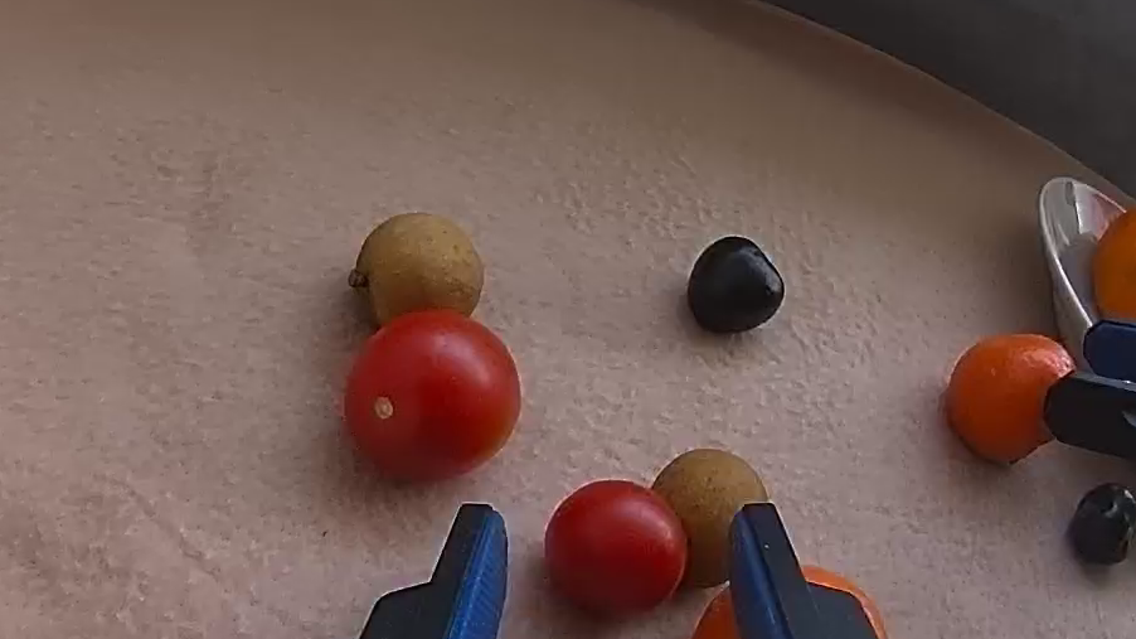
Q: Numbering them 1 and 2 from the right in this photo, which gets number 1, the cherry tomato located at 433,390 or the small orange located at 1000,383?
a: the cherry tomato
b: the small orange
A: b
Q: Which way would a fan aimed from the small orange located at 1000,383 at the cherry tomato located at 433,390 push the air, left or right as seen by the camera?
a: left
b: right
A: a
